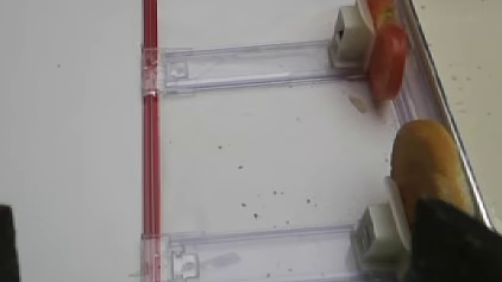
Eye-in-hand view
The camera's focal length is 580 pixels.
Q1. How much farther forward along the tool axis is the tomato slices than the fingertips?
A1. roughly 24 cm

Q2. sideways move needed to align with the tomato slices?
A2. right by 10 cm

